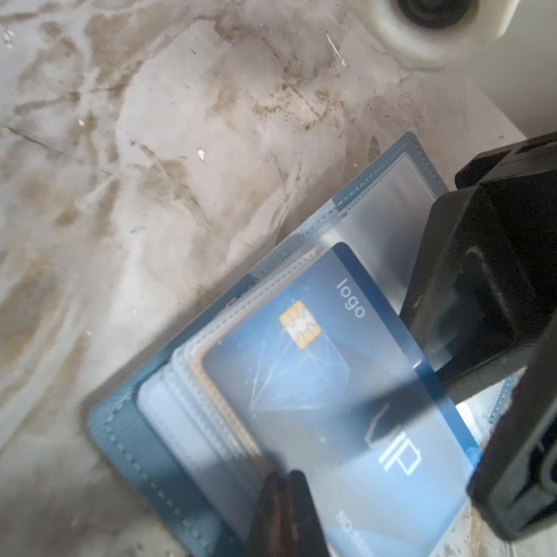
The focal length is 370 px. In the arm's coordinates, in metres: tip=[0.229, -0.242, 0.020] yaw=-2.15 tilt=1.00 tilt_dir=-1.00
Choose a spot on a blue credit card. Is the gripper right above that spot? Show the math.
Blue credit card: at (333, 396)
Spot straight below the gripper: (264, 489)
Offset right in the image: about 0.011 m
Offset up in the image: about 0.022 m
Image right, in the arm's axes = (cos(yaw), sin(yaw)) = (cos(-2.15), sin(-2.15)) = (-0.547, -0.837)
Image up, in the arm's axes = (-sin(yaw), cos(yaw)) = (0.837, -0.547)
Move = offset right * image right + offset up * image up = 0.011 * (-0.547, -0.837) + 0.022 * (0.837, -0.547) = (0.012, -0.021) m
Goal = tip + move = (0.229, -0.242) + (0.012, -0.021) = (0.241, -0.263) m
Distance to move = sqrt(0.012^2 + (-0.021)^2) = 0.024 m
Lined up (within 0.02 m)? 0.024 >= 0.02, so no
